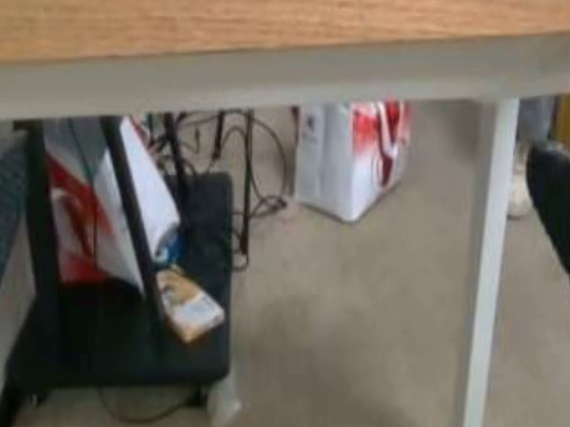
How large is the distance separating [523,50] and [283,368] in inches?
42.71

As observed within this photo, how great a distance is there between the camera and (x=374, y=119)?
1633 millimetres

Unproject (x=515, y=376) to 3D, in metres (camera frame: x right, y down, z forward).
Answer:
(0.442, 0.233, 1.240)

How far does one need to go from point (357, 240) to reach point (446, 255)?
8.62 inches

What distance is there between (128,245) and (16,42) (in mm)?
1029

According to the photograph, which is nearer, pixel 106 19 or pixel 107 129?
pixel 106 19

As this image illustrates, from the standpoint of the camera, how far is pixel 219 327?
118.2 centimetres

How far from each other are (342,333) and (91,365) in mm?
523

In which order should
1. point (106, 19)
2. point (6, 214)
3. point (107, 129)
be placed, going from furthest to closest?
point (107, 129) > point (106, 19) > point (6, 214)

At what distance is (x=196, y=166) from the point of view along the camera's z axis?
1800 millimetres

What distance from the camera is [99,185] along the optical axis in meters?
1.128

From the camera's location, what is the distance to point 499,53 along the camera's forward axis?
19.1 centimetres

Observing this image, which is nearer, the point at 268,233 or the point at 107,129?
the point at 107,129

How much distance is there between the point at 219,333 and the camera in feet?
3.863

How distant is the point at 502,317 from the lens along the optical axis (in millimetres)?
1370

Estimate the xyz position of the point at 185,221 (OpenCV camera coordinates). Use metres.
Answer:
(-0.241, 0.014, 1.447)

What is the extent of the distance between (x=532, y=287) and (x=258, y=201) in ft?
2.309

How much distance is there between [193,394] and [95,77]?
103.1cm

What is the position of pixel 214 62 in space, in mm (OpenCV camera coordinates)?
(-23, -36, 190)

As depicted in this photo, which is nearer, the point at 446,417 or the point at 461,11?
the point at 461,11

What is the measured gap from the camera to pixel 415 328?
134.5 centimetres

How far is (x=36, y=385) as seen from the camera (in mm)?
1087

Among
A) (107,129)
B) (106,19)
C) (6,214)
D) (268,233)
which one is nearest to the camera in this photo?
(6,214)
